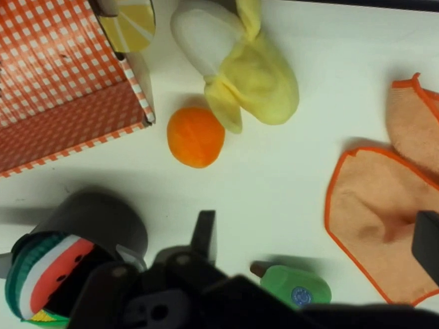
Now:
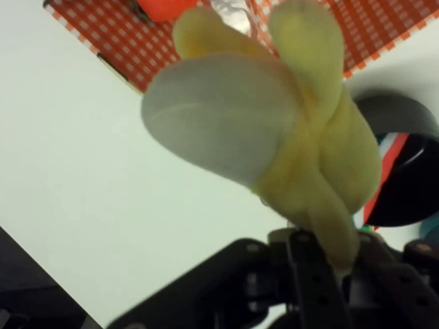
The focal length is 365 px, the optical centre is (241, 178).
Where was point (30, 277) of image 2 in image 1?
out of view
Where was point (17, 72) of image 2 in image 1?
out of view
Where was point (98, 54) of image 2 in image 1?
out of view
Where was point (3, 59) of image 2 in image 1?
out of view
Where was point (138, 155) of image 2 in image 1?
out of view
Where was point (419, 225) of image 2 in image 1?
hidden
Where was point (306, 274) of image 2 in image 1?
on the gripper
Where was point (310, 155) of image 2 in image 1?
out of view
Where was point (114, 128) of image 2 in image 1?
out of view
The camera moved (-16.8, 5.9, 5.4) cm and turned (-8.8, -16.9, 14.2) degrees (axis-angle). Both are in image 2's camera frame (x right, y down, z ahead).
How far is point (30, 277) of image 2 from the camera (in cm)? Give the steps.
Match in image 1: out of view, so can't triangulate
Depth by eye ≈ 212.9 cm
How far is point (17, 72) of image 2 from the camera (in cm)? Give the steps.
Match in image 1: out of view, so can't triangulate
Depth by eye ≈ 40.1 cm
